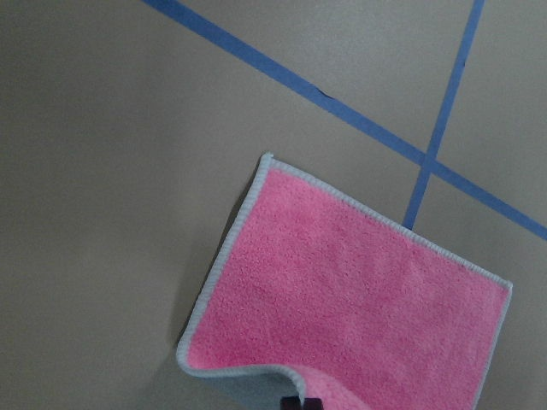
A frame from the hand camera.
Does pixel [107, 201] appear deeper in the image than pixel [453, 271]? Return JSON.
Answer:
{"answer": false}
What's the camera depth reading for pixel [169, 88] (cm)? Return JSON.
Answer:
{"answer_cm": 21.9}
Guess how far pixel [426, 160] is from the lens. Answer in cm. Return JSON.
Answer:
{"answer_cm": 29.2}
